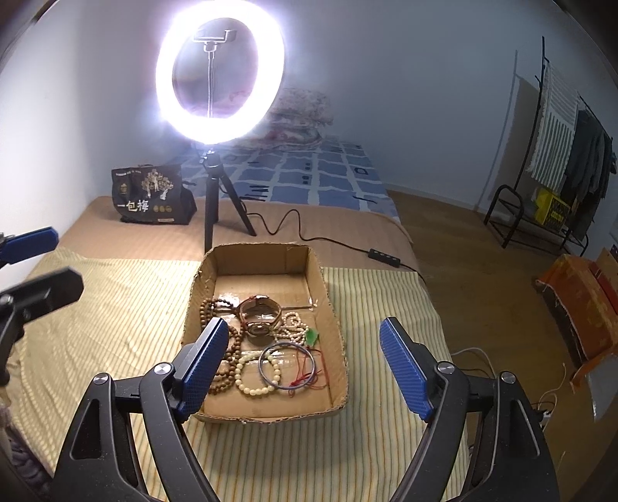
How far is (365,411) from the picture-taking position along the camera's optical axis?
0.24 m

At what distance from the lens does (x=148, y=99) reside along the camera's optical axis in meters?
0.67

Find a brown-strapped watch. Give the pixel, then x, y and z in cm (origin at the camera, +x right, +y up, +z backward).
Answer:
[259,313], at (-6.6, -8.3, -33.6)

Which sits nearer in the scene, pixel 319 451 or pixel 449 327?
pixel 319 451

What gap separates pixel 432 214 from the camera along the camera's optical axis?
1442 millimetres

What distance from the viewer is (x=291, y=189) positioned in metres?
0.72

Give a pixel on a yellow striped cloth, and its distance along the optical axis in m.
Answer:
(116, 309), 0.302 m

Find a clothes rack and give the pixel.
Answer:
(560, 166)

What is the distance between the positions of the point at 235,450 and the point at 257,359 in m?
0.12

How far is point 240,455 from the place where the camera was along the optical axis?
0.603 ft

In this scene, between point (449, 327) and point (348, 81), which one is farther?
point (348, 81)

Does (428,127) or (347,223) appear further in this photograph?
(428,127)

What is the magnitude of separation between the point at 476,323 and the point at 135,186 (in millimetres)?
1226

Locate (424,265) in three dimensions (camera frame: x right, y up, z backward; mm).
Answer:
(558, -44, -1005)

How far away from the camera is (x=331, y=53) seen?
108.9 cm

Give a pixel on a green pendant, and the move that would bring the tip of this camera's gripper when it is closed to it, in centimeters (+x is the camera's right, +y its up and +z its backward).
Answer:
(312, 337), offset (0.9, -7.3, -18.1)

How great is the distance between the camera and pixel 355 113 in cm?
134.1

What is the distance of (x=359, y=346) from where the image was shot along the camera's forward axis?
30.8 cm

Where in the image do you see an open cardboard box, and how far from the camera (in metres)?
(324, 322), 0.304 metres

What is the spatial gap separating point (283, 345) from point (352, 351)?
9.4 centimetres

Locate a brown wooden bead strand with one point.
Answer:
[232,348]

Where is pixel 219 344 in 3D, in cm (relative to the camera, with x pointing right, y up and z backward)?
(-3.9, -4.0, -9.8)

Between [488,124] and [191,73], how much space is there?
6.342ft
